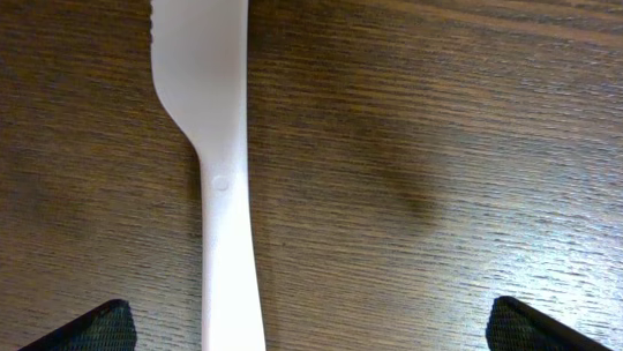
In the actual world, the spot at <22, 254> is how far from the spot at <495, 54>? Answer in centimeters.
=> approx 14.9cm
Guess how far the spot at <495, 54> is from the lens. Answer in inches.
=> It's about 3.6in away.
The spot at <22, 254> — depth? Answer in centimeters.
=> The spot at <22, 254> sits about 11.7cm away.
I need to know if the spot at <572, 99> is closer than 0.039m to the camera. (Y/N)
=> N.
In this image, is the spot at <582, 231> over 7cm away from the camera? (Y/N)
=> Y.
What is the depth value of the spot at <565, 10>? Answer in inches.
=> About 3.4in.
